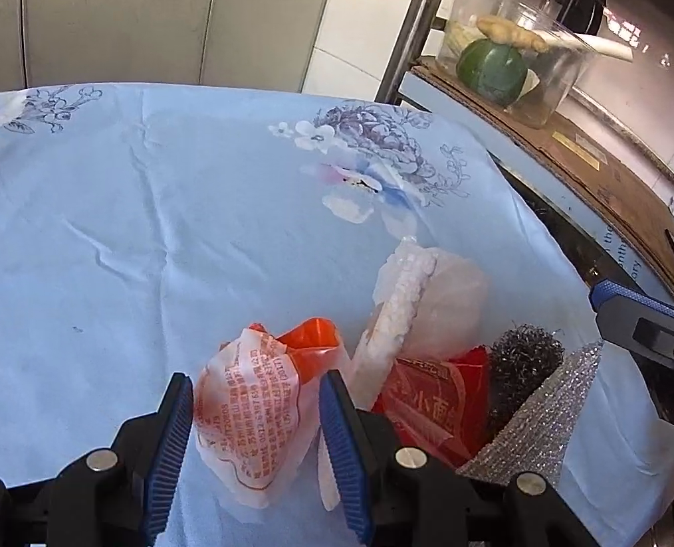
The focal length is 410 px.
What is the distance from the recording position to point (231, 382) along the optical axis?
120 millimetres

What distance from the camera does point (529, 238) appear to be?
355mm

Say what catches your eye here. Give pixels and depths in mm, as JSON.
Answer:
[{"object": "crumpled white wrapper", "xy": [252, 414], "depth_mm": 117}, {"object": "table", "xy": [129, 202], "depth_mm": 222}]

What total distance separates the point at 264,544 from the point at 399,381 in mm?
83

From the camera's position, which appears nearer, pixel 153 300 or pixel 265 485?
pixel 265 485

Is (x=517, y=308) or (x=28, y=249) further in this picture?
(x=517, y=308)

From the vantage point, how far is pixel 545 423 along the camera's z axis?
137mm

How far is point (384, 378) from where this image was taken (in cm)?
14.2

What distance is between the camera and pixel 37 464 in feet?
0.371

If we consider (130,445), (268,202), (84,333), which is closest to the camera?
(130,445)

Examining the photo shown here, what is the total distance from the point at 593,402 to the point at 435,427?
17.5cm

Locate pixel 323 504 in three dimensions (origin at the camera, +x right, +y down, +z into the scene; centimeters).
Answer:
(-0.2, 9.4, 14.8)

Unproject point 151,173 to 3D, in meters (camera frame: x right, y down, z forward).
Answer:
(-0.121, -0.068, 0.246)

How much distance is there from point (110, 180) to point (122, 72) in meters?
0.592

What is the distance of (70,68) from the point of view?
1.792 ft

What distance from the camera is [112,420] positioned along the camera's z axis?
0.458 feet

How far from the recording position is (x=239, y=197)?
25.8 centimetres

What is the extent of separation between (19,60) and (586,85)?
106.6 cm
